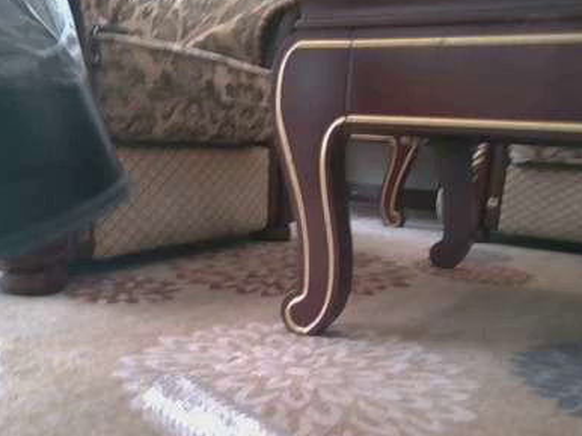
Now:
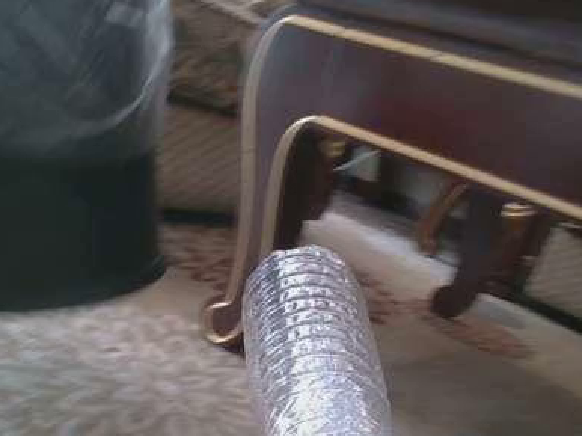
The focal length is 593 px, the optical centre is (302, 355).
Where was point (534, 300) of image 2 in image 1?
[506, 236]
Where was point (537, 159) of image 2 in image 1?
[551, 97]
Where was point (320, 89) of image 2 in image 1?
[345, 94]
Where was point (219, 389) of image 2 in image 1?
[335, 362]
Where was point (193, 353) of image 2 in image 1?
[293, 344]
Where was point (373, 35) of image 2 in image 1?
[382, 39]
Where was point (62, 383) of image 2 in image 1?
[225, 389]
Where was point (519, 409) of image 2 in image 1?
[553, 317]
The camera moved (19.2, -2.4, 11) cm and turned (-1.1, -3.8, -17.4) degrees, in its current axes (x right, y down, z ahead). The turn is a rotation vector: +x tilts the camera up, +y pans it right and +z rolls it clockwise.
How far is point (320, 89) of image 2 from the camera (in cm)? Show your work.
In image 1: (345, 94)
Lens distortion: small
With the camera's turn undone = (345, 94) rotated by (1.1, 3.8, 17.4) degrees = (464, 109)
Disparity in x = 464 − 320 = 144 px
Pixels from centre = 464 − 302 = 162 px
Depth = (focal length × move right − pixels from centre × move ahead) ÷ disparity = (593 × 19.2 − 162 × 11) ÷ 144 = (11385.6 − 1782) ÷ 144 = 9603.6 ÷ 144 = 66.7 cm
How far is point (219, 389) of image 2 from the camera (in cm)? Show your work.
In image 1: (335, 362)
Lens distortion: small
With the camera's turn undone = (335, 362) rotated by (1.1, 3.8, 17.4) degrees = (372, 366)
Disparity in x = 372 − 219 = 153 px
Pixels from centre = 372 − 302 = 70 px
Depth = (focal length × move right − pixels from centre × move ahead) ÷ disparity = (593 × 19.2 − 70 × 11) ÷ 153 = (11385.6 − 770) ÷ 153 = 10615.6 ÷ 153 = 69.4 cm
